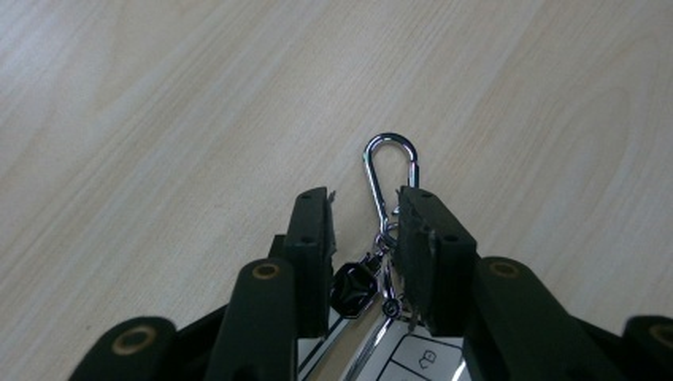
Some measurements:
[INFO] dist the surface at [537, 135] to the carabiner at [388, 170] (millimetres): 63
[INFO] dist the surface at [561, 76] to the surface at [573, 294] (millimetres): 89
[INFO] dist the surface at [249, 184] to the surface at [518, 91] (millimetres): 118
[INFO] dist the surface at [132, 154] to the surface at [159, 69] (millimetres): 39
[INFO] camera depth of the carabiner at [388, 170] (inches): 5.4
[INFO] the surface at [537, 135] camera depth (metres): 0.140
